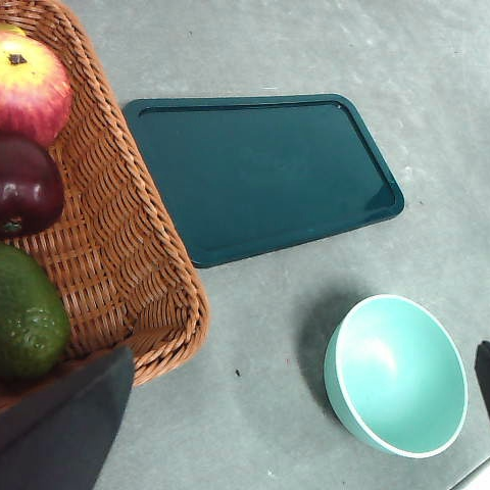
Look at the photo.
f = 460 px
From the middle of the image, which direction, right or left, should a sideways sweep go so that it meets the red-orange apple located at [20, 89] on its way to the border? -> Left.
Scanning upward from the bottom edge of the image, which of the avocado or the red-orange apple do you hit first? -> The avocado.
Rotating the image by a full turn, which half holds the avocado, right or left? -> Left.
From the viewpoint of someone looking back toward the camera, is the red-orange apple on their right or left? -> Right.
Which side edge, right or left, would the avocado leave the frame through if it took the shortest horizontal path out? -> Left.
